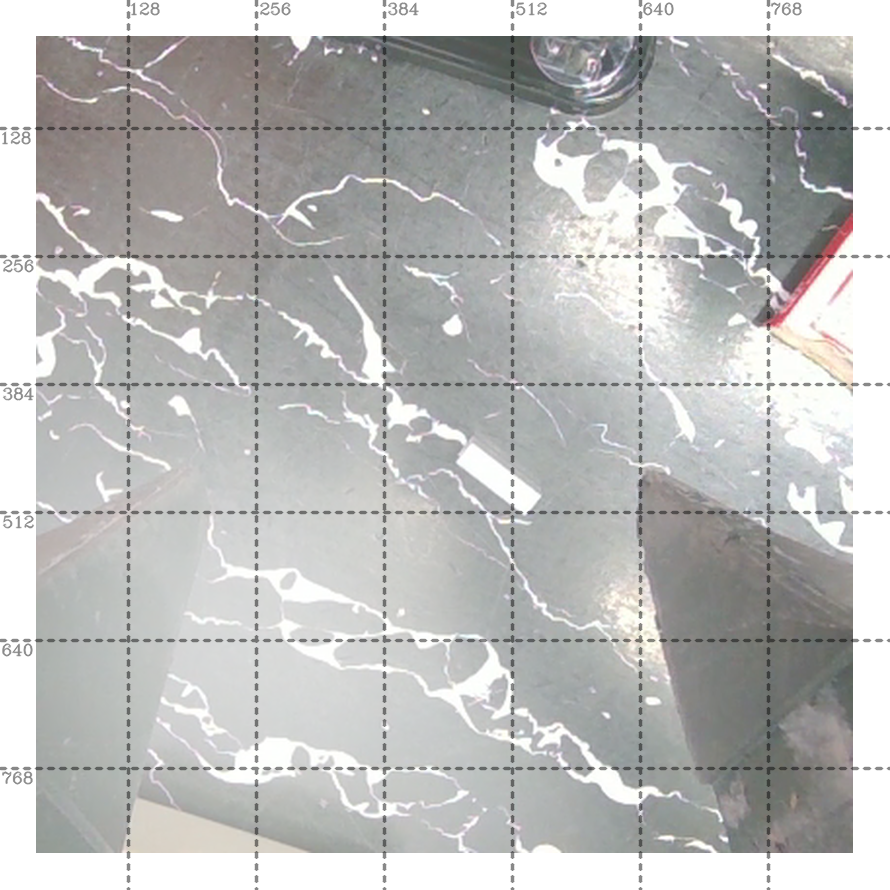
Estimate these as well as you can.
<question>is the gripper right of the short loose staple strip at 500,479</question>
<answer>no</answer>
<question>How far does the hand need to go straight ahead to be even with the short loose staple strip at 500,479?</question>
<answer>5.0 centimeters</answer>
